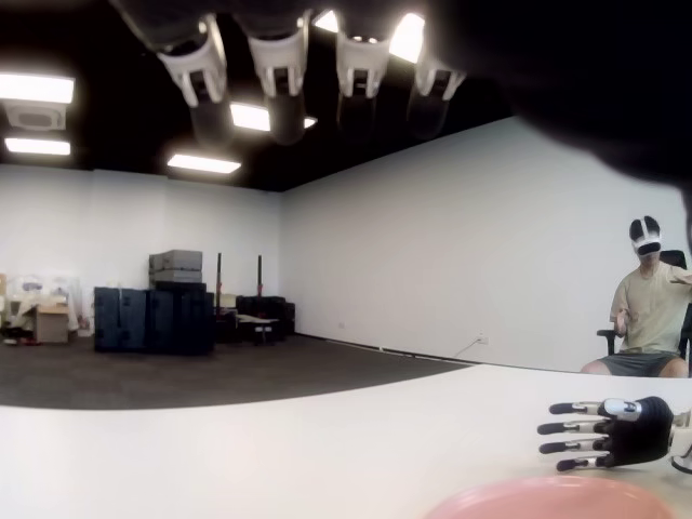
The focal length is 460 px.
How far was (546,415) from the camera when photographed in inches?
24.10

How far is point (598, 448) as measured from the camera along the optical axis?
0.352 metres

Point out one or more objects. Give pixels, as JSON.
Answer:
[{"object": "seated person", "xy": [650, 314]}]
